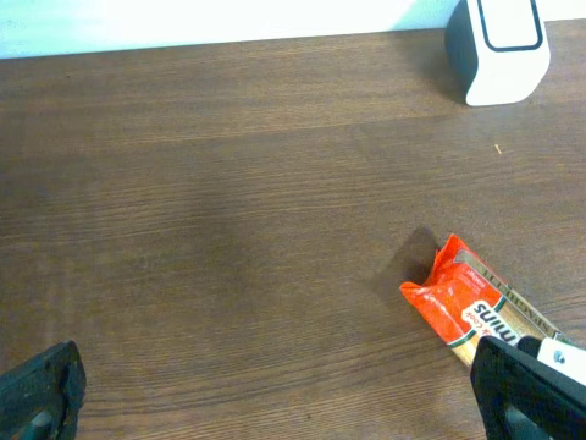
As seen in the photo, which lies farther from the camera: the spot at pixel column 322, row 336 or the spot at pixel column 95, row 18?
the spot at pixel column 95, row 18
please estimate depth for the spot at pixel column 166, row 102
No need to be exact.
457 millimetres
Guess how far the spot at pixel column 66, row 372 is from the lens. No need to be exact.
87 millimetres
